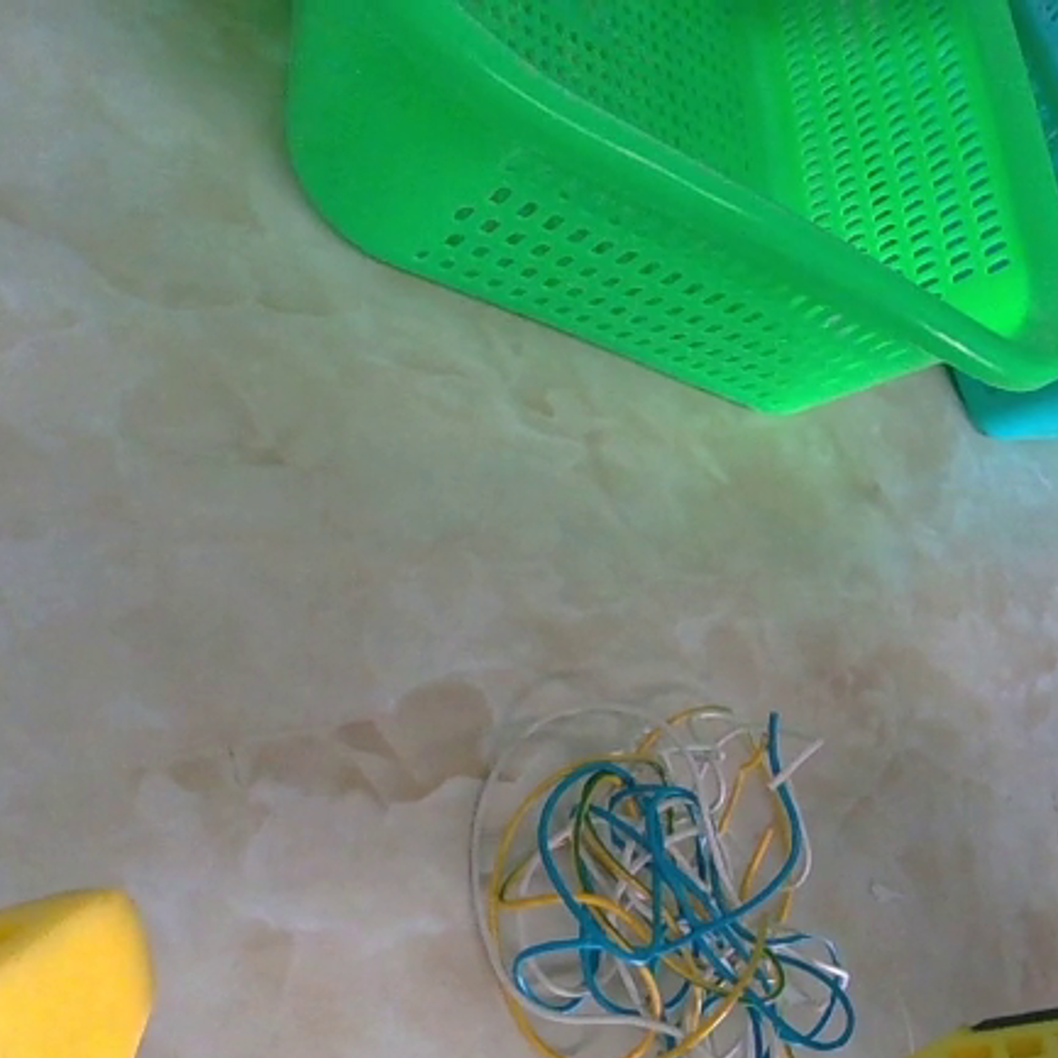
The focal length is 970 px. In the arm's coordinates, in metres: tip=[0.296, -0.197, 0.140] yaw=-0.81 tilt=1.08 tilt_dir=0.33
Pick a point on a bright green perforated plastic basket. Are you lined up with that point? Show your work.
Bright green perforated plastic basket: pixel (763, 230)
Where the gripper would land if it went straight down: (219, 1007)
Offset right in the image: about 0.054 m
Offset up in the image: about 0.154 m
Image right, in the arm's axes = (cos(yaw), sin(yaw)) = (cos(-0.81), sin(-0.81)) = (0.689, -0.724)
Image up, in the arm's axes = (-sin(yaw), cos(yaw)) = (0.724, 0.689)
Move = offset right * image right + offset up * image up = 0.054 * (0.689, -0.724) + 0.154 * (0.724, 0.689) = (0.149, 0.067) m
Goal = tip + move = (0.296, -0.197) + (0.149, 0.067) = (0.445, -0.130) m
Length of the move = sqrt(0.149^2 + 0.067^2) = 0.163 m
Lined up (within 0.02 m)? 0.163 >= 0.02, so no
